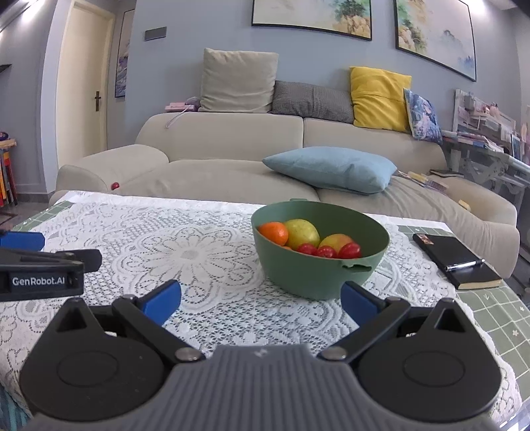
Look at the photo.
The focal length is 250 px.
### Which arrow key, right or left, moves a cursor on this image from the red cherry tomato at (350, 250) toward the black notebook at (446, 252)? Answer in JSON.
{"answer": "right"}

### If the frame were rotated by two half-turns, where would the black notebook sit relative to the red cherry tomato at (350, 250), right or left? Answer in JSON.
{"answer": "right"}

